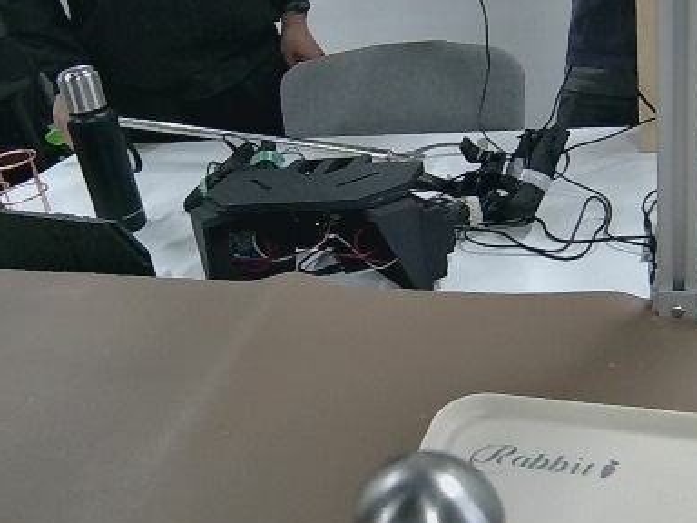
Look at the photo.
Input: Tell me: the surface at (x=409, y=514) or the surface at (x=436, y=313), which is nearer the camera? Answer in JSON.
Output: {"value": "surface at (x=409, y=514)"}
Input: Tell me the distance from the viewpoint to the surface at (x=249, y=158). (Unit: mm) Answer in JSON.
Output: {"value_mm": 1145}
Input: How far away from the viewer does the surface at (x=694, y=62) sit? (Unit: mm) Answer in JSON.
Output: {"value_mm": 534}
